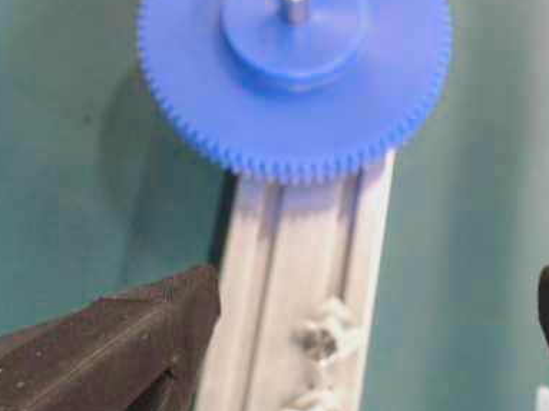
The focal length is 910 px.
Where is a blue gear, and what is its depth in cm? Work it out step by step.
Location: (290, 105)
Edges: (139, 48), (450, 48)
Size in the image = 450 - 139 = 311 px
Physical size ≈ 12.0 cm
Depth = focal length * physical size / size in the image = 910 * 12.0 / 311 = 35.1 cm
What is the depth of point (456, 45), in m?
0.422
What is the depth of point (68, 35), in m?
0.406
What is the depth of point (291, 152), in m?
0.340
